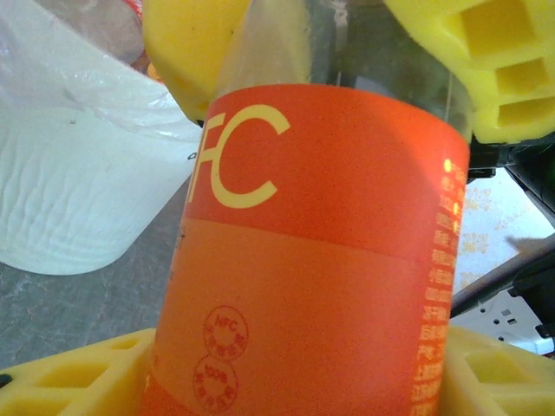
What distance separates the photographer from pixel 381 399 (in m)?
0.05

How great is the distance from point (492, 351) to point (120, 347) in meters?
0.08

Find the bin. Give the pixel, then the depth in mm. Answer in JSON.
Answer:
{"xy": [79, 190], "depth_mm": 294}

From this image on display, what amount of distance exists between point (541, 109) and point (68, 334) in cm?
45.4

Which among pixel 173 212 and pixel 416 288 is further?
pixel 173 212

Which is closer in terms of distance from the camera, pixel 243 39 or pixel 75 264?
pixel 243 39

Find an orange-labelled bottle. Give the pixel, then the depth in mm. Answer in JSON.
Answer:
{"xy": [312, 260], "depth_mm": 53}

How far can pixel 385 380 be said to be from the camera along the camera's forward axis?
0.172 feet

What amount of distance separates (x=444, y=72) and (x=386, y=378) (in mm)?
52

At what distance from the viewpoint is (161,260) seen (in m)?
0.53

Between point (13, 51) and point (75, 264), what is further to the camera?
point (75, 264)

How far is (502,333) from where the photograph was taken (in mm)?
391

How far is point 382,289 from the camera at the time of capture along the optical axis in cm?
5.4

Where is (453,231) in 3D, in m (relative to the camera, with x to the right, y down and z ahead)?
(0.033, 0.004, 0.063)

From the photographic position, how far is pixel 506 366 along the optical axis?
0.07 metres

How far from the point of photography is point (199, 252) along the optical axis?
2.46 inches

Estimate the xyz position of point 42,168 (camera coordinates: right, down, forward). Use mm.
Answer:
(-185, -32, 272)

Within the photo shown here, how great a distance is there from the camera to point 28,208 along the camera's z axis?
299 millimetres

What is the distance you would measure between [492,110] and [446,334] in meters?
0.05
